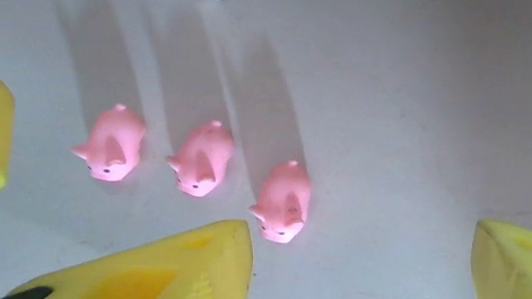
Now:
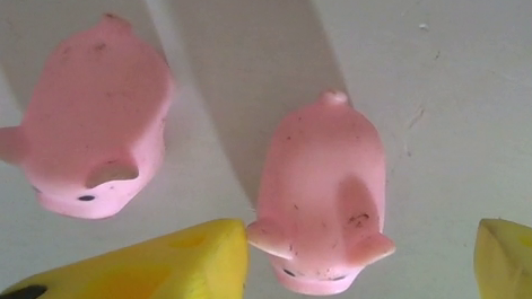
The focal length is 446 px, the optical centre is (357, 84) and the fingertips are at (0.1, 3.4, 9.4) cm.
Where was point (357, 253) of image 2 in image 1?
[288, 222]
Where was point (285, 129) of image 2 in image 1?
[270, 171]
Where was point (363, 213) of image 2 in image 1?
[294, 208]
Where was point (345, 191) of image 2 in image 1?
[289, 198]
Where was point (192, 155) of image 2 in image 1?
[236, 177]
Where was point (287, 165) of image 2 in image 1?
[269, 185]
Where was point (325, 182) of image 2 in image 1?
[282, 193]
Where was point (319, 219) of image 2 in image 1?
[277, 207]
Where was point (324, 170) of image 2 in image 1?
[282, 189]
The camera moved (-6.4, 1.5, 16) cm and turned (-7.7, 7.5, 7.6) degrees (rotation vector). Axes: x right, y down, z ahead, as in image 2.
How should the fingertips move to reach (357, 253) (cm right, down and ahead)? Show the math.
Same point in image 1: (288, 222)
Lens distortion: small
With the camera's turn undone = (288, 222) rotated by (7.7, -7.5, -7.6) degrees = (245, 173)
Disparity in x = 245 - 357 = -112 px
Pixels from centre = 245 - 357 = -112 px
Depth = (focal length * move right - pixels from centre * move ahead) / disparity = (446 * (-6.4) - (-112) * 16) / (-112) = (-2854.4 - (-1792)) / (-112) = -1062.4 / (-112) = 9.5 cm
Right of the camera = (x - centre x) * depth / focal length = (357 - 357) * 9.5 / 446 = 0.0 cm
Down from the camera = (y - centre y) * depth / focal length = (253 - 84) * 9.5 / 446 = 3.6 cm
Offset = (right, down, depth) - fingertips = (0.0, 3.6, 9.5) - (0.1, 3.4, 9.4) = (-0.1, 0.2, 0.1) cm
Between the fingers? yes
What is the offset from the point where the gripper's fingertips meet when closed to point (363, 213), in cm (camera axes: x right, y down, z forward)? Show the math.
Same point in image 1: (294, 208)
Lens distortion: small
With the camera's turn undone = (294, 208) rotated by (7.7, -7.5, -7.6) degrees = (249, 159)
Disparity in x = 249 - 363 = -114 px
Pixels from centre = 249 - 357 = -108 px
Depth = (focal length * move right - pixels from centre * move ahead) / disparity = (446 * (-6.4) - (-108) * 16) / (-114) = (-2854.4 - (-1728)) / (-114) = -1126.4 / (-114) = 9.9 cm
Right of the camera = (x - centre x) * depth / focal length = (363 - 357) * 9.9 / 446 = 0.1 cm
Down from the camera = (y - centre y) * depth / focal length = (213 - 84) * 9.9 / 446 = 2.9 cm
Offset = (right, down, depth) - fingertips = (0.1, 2.9, 9.9) - (0.1, 3.4, 9.4) = (0.0, -0.5, 0.5) cm
Between the fingers? maybe
